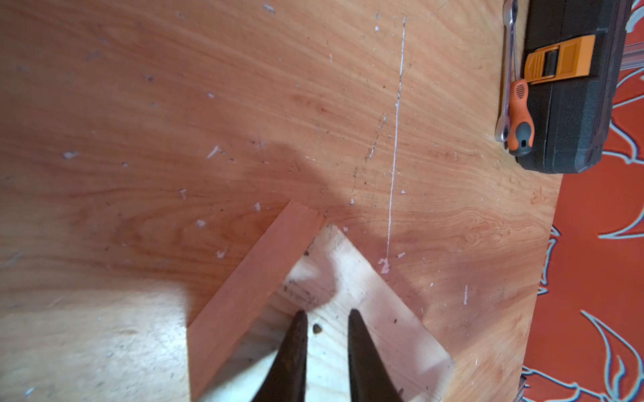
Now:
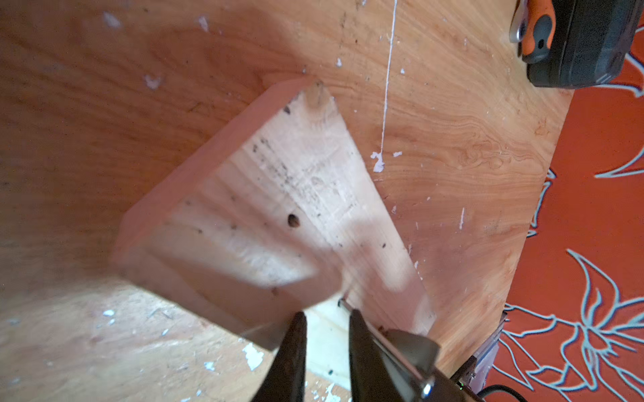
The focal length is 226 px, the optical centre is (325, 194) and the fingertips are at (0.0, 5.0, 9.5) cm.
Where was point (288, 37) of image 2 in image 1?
[314, 196]
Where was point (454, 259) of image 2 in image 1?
[461, 333]
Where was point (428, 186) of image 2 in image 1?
[430, 274]
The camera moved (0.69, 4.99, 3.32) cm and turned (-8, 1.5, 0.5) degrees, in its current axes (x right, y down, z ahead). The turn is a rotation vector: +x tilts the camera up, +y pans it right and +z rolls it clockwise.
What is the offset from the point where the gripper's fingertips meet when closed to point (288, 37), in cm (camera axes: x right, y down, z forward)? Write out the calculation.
Same point in image 1: (314, 196)
Lens distortion: small
With the camera's turn undone = (314, 196) rotated by (8, -1.5, -0.5) degrees = (308, 164)
Shift in y = 164 − 37 = 127 px
Pixels from centre = 164 − 194 = -30 px
Depth = (focal length × move down − pixels from centre × move ahead) / shift = (226 × 4.99 − (-30) × 3.32) / 127 = (1127.74 − (-99.6)) / 127 = 1227.34 / 127 = 9.7 cm
Right of the camera ≈ -1.6 cm
Down from the camera ≈ -6.3 cm
From the fingertips = (right, down, depth) − fingertips = (-1.6, -6.3, 9.7) − (0.0, 5.0, 9.5) = (-1.6, -11.3, 0.2) cm
Between the fingers? no
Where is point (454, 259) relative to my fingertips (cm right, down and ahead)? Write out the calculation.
Same point in image 1: (461, 333)
Lens distortion: small, but non-square pixels can throw off triangulation
Depth by eye ≈ 29.1 cm
Right of the camera ≈ 16.6 cm
Down from the camera ≈ 7.8 cm
From the fingertips = (right, down, depth) − fingertips = (16.6, 7.8, 29.1) − (0.0, 5.0, 9.5) = (16.6, 2.8, 19.6) cm
Between the fingers? no
